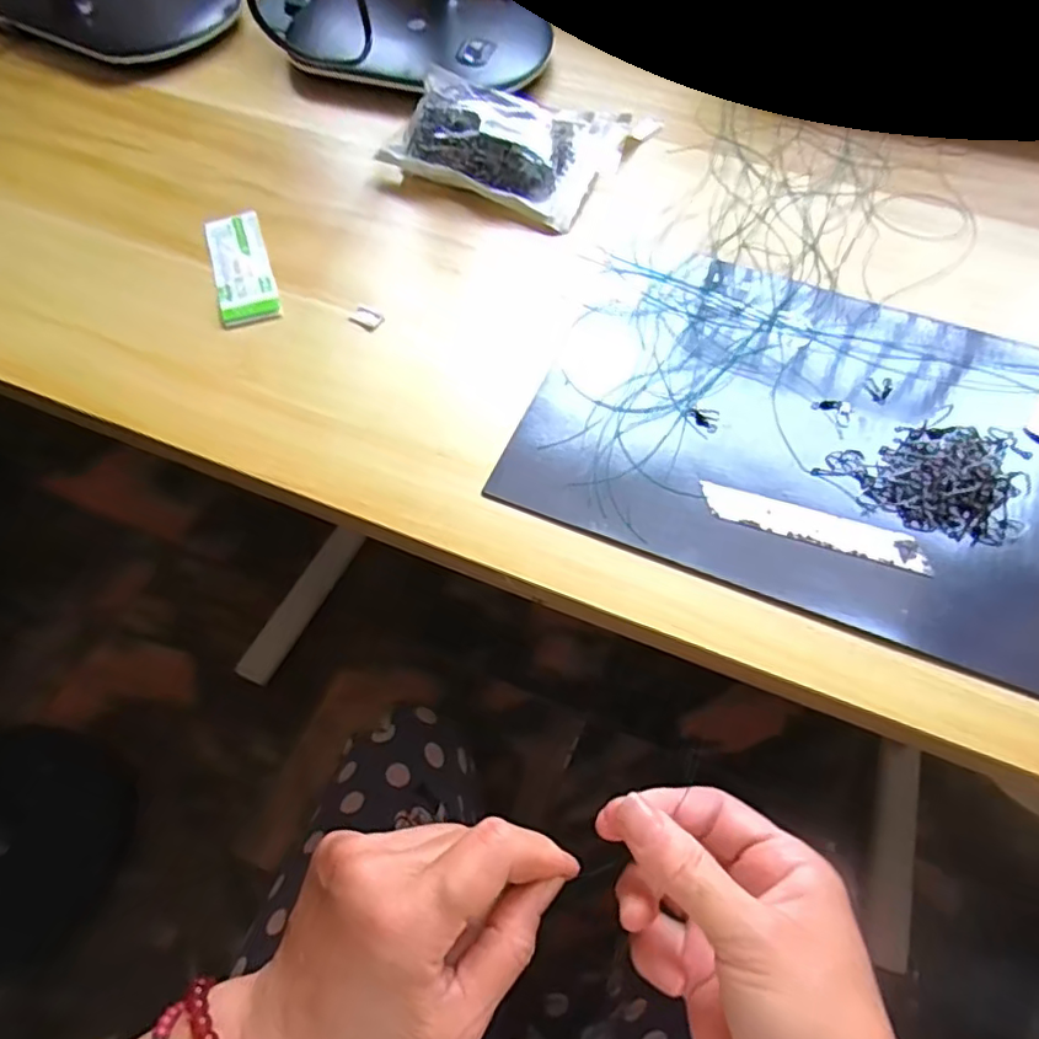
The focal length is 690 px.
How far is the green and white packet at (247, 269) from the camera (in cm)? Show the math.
Opposite edges: (228, 216), (254, 323)
Actual size ≈ 6.2 cm
Size in pixels = √((254 - 228)² + (323 - 216)²) = 110 px
Distance from the camera = focal length × actual size / size in pixels = 690 × 6.2 / 110 = 38.9 cm
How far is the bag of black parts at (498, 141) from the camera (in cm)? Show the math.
Opposite edges: (376, 159), (656, 125)
Actual size ≈ 17.5 cm
Size in pixels = √((656 - 376)² + (159 - 125)²) = 282 px
Distance from the camera = focal length × actual size / size in pixels = 690 × 17.5 / 282 = 42.8 cm
